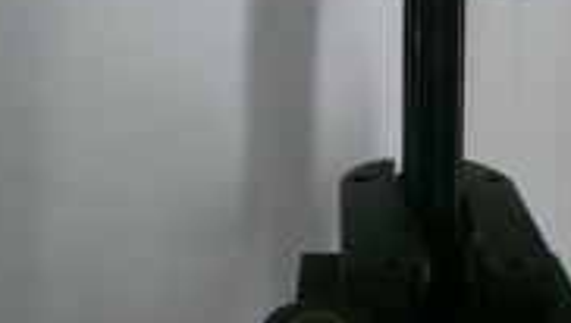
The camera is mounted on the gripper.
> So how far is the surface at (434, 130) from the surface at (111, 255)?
7.0 inches
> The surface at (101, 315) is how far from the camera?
9.7 inches
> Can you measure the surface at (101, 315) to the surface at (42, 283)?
0.9 inches
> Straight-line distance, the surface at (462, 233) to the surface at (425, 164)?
0.4 inches
